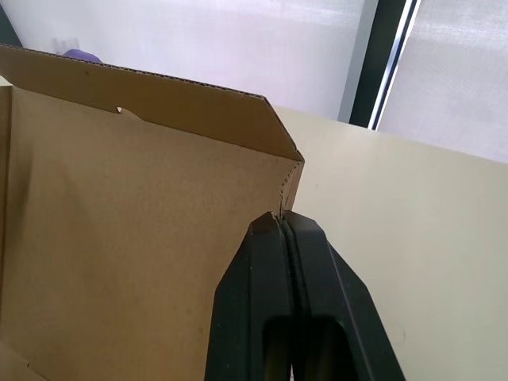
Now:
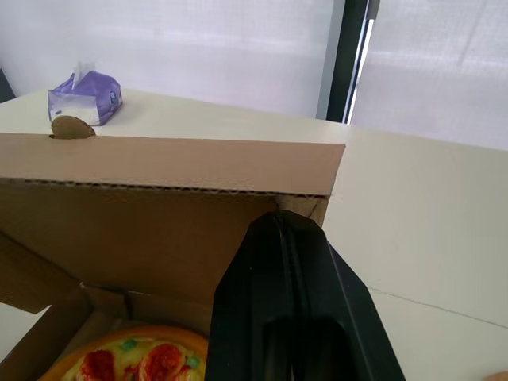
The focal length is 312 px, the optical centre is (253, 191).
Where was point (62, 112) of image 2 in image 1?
hidden
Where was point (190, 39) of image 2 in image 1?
[197, 10]
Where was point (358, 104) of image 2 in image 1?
[392, 101]
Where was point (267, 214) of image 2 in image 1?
on the gripper
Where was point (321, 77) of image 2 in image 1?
[347, 63]
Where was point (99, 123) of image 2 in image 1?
hidden
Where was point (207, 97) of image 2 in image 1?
[215, 79]
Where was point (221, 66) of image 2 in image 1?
[230, 44]
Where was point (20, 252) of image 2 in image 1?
out of view
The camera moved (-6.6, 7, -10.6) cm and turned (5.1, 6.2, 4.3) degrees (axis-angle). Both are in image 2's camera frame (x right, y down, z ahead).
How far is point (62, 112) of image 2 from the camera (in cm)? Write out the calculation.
In image 1: hidden, so can't triangulate
Estimated depth ≈ 58.6 cm
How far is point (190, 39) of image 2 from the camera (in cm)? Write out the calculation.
In image 1: (197, 10)
Lens distortion: small
With the camera's turn undone = (197, 10) rotated by (-5.1, -6.2, -4.3) degrees = (152, 47)
Shift in x = 152 − 190 = -38 px
Pixels from centre = 152 − 253 = -101 px
Depth = (focal length × move right − pixels from centre × move ahead) ÷ shift = (312 × (-6.6) − (-101) × (-10.6)) ÷ (-38) = (-2059.2 − 1070.6) ÷ (-38) = -3129.8 ÷ (-38) = 82.4 cm
